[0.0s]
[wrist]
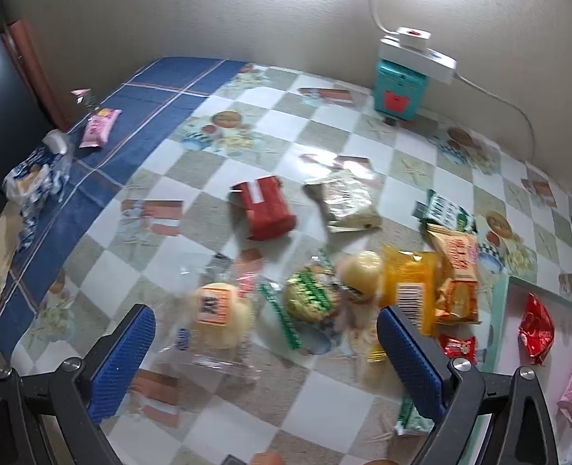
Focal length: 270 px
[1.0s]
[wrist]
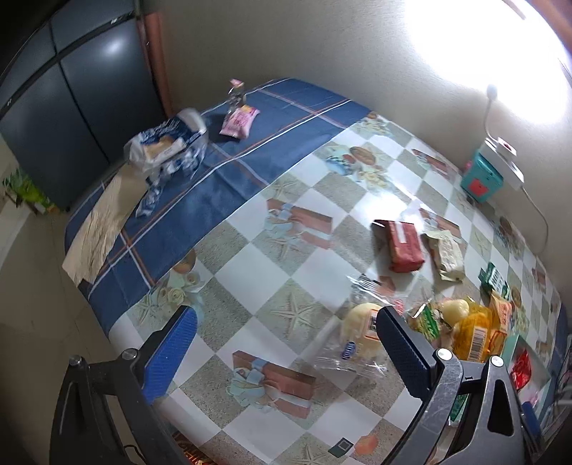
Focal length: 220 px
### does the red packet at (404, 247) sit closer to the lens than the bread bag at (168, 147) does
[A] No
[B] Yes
[B] Yes

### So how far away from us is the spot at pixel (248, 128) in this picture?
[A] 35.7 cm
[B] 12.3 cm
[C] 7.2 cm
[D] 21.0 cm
[A] 35.7 cm

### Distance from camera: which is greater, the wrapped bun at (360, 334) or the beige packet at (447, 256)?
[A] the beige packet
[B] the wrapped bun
[A] the beige packet

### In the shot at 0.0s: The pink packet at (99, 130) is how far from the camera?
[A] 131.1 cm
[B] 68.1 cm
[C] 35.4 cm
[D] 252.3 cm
[C] 35.4 cm

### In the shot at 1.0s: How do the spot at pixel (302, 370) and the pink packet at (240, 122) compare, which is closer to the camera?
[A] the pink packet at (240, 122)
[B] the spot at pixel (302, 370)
[B] the spot at pixel (302, 370)

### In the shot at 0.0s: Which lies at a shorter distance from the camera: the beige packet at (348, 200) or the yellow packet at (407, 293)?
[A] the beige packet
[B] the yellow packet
[B] the yellow packet

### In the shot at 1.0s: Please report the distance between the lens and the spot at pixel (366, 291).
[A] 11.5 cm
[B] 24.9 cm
[B] 24.9 cm

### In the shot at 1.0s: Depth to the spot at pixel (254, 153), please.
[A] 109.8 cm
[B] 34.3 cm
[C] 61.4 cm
[B] 34.3 cm

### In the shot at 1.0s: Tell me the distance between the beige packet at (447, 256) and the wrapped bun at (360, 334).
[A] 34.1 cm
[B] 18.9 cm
[B] 18.9 cm

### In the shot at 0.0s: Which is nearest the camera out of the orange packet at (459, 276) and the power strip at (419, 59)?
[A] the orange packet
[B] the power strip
[A] the orange packet

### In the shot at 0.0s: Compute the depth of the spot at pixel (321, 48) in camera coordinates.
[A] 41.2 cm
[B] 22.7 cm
[A] 41.2 cm

